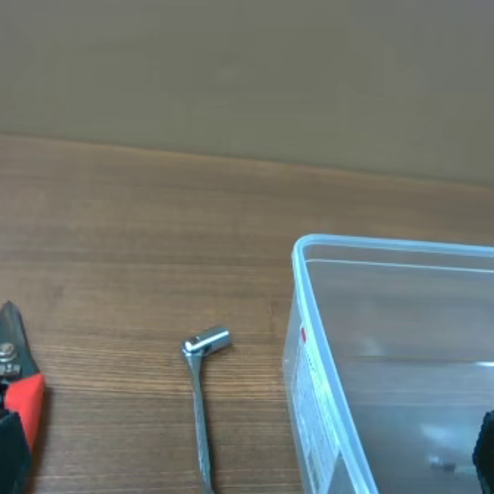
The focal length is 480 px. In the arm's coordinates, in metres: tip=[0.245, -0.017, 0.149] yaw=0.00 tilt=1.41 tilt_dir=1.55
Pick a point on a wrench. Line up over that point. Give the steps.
Wrench: at (213, 338)
Where the gripper would land: below the picture
Error right in the picture ≈ -0.005 m
Error up in the picture ≈ 0.180 m
Picture right, in the arm's axes = (cos(yaw), sin(yaw)) = (cos(0.00), sin(0.00)) = (1.000, 0.000)
Picture up, in the arm's axes = (-sin(yaw), cos(yaw)) = (0.000, 1.000)
Move = error right × picture right + error up × picture up = -0.005 × (1.000, 0.000) + 0.180 × (0.000, 1.000) = (-0.005, 0.180) m
Goal = tip + move = (0.245, -0.017) + (-0.005, 0.180) = (0.240, 0.163) m
Distance to move = √((-0.005)² + 0.180²) = 0.180 m
Lined up already (within 0.02 m)? 0.180 ≥ 0.02, so no
